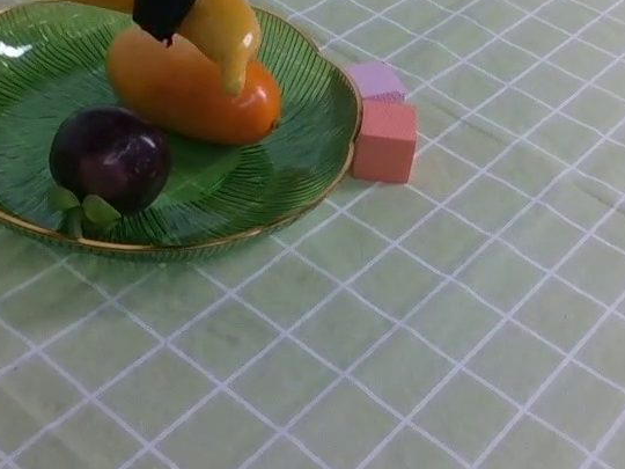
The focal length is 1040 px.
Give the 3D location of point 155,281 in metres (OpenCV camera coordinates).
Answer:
(-0.087, 0.026, 0.583)

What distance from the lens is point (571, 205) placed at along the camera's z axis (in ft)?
2.21

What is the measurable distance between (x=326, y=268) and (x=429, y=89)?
198 mm

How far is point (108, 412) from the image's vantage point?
51.6 centimetres

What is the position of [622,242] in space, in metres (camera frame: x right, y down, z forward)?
(0.194, 0.005, 0.654)

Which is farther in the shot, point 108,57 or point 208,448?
point 108,57

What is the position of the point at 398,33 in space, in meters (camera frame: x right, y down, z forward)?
(0.066, -0.154, 0.794)

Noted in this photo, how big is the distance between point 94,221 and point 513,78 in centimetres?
35.6

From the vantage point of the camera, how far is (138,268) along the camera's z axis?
1.928 ft

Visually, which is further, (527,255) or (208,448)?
(527,255)

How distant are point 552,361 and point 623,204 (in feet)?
0.49

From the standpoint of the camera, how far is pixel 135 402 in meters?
0.52

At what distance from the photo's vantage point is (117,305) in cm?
56.6

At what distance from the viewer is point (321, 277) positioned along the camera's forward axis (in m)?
0.60

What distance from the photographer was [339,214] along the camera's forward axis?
0.64m

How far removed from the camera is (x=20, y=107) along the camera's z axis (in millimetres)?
647

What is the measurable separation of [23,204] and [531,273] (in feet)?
0.98

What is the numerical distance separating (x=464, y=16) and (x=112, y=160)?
1.251ft

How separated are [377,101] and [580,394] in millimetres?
215

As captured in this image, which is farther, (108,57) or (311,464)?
(108,57)

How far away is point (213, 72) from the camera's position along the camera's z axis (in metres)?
0.60
